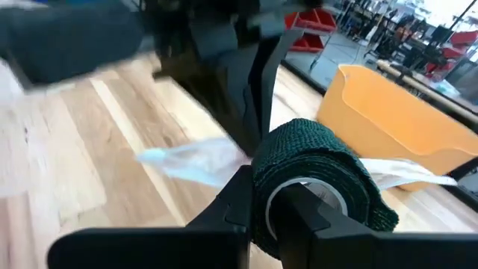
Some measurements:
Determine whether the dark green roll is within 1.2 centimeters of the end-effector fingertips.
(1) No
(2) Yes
1
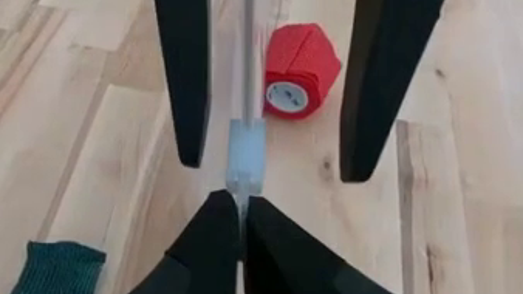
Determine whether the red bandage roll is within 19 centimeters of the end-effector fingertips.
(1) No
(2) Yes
1
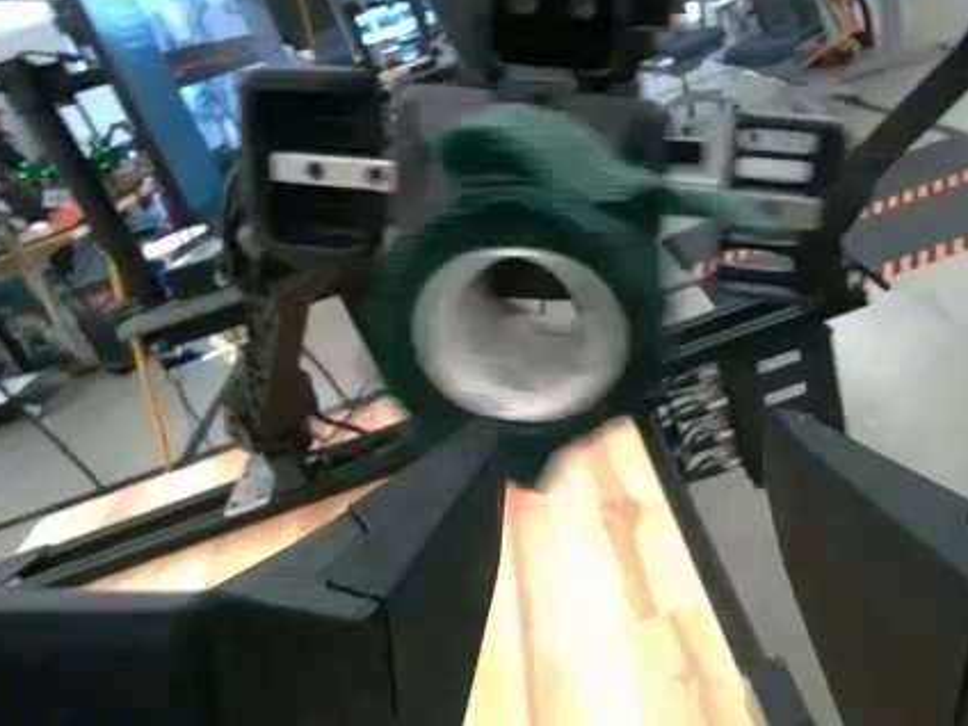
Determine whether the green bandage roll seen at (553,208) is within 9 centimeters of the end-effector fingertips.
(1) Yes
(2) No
1
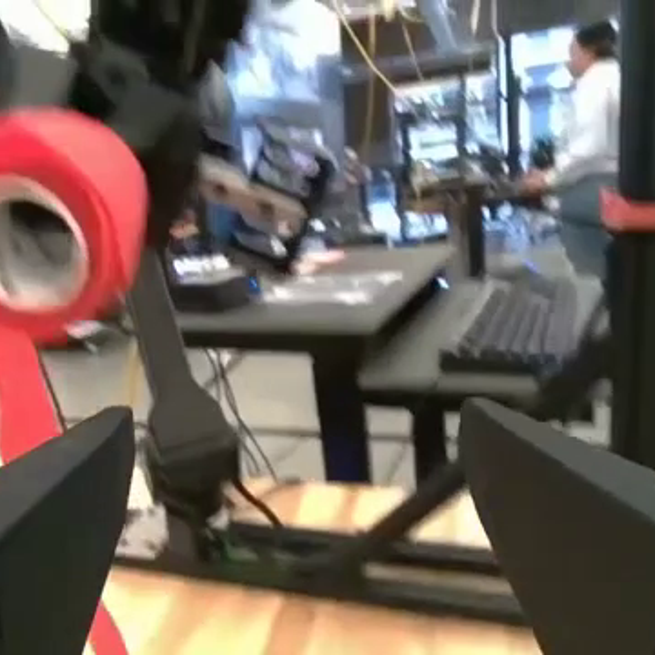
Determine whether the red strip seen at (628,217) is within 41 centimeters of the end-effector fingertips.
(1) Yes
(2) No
1
